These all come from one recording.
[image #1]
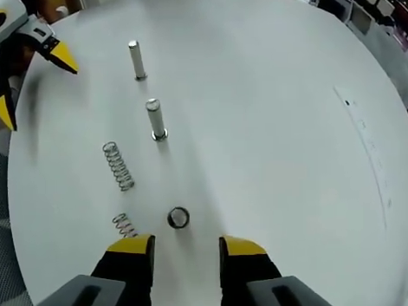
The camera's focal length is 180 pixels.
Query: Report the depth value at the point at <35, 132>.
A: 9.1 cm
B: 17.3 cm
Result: B: 17.3 cm
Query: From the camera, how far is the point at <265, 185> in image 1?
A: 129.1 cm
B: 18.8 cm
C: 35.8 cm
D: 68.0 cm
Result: B: 18.8 cm
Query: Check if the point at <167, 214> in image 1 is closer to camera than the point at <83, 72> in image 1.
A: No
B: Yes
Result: B: Yes
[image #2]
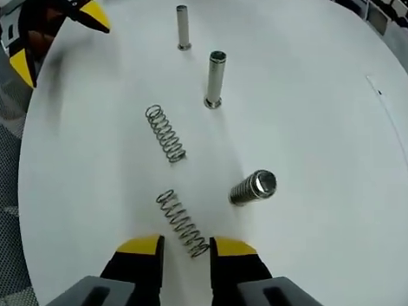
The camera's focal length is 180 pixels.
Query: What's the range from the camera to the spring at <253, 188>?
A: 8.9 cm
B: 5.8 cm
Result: A: 8.9 cm
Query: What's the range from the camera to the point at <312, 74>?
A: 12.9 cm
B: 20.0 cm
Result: B: 20.0 cm
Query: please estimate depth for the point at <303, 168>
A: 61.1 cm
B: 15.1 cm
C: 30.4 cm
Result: B: 15.1 cm
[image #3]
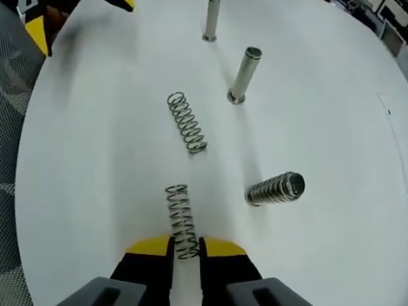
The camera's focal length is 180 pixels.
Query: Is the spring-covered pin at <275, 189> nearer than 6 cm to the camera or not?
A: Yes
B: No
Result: B: No
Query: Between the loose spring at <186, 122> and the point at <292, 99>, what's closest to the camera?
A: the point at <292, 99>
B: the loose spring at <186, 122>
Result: B: the loose spring at <186, 122>
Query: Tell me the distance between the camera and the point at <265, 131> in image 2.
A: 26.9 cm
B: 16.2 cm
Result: B: 16.2 cm
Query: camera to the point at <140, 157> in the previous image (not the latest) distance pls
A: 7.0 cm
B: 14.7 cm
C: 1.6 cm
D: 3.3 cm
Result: B: 14.7 cm
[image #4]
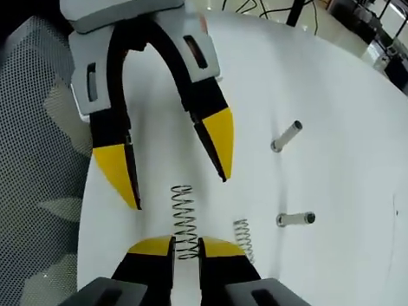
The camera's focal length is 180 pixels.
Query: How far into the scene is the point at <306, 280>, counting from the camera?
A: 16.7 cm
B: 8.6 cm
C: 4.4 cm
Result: A: 16.7 cm
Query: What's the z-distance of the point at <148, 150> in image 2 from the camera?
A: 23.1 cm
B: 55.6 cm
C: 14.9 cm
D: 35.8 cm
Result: C: 14.9 cm
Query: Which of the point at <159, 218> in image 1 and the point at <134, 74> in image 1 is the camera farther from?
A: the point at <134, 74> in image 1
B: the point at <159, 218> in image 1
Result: A: the point at <134, 74> in image 1
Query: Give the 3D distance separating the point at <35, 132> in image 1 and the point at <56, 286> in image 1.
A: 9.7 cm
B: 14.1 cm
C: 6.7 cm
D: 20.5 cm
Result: D: 20.5 cm
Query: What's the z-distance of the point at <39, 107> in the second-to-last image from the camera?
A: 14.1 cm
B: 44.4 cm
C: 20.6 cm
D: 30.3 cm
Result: A: 14.1 cm
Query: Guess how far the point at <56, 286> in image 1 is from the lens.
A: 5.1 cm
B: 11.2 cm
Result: B: 11.2 cm
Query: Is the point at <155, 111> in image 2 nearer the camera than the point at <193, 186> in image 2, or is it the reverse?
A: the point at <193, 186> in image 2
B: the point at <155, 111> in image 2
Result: A: the point at <193, 186> in image 2
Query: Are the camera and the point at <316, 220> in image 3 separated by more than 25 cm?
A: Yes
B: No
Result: B: No
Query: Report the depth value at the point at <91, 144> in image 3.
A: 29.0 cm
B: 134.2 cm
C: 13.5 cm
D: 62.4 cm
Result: C: 13.5 cm
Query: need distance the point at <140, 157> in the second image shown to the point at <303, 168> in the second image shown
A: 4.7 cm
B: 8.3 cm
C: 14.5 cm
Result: C: 14.5 cm
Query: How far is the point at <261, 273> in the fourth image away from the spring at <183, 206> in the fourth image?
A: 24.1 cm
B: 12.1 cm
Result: B: 12.1 cm
